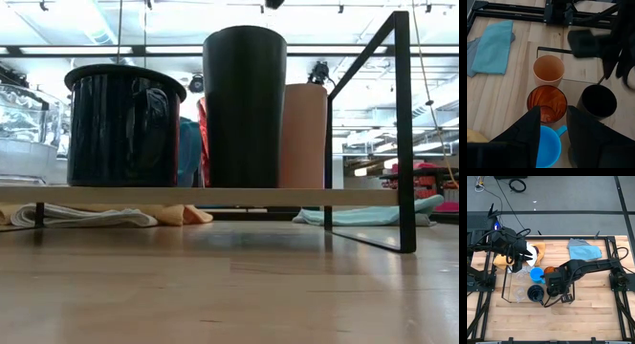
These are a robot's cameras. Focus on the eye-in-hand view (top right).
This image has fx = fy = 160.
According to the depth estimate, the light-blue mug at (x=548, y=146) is 35 centimetres from the camera.
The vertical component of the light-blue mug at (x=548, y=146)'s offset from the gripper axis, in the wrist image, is 19 centimetres down.
